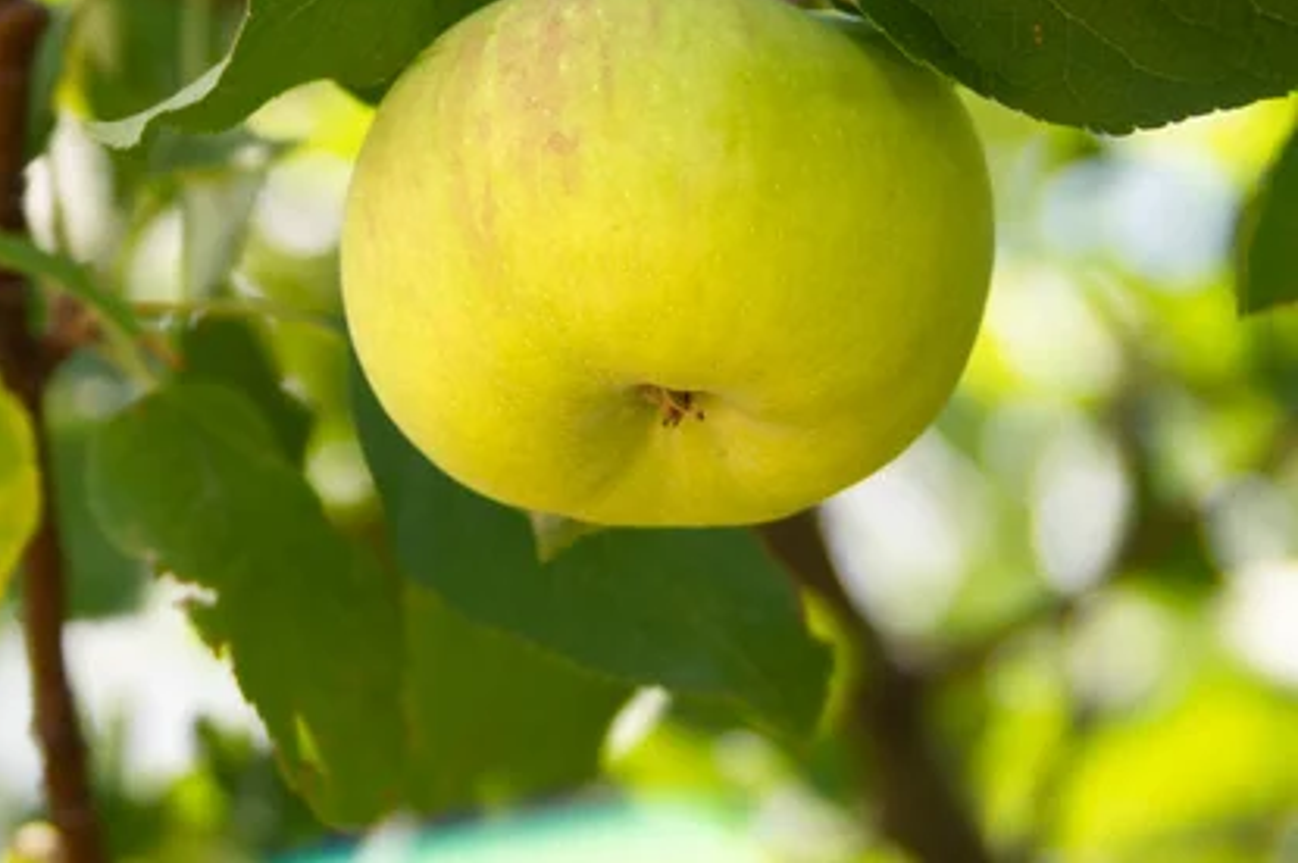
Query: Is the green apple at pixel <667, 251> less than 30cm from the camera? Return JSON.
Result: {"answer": false}
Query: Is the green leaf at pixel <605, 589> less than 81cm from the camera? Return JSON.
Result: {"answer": true}
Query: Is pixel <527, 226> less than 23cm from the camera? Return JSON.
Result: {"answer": false}
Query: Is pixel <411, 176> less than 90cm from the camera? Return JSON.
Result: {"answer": true}
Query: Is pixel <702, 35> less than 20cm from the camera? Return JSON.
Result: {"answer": false}
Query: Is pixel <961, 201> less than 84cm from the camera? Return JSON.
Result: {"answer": true}
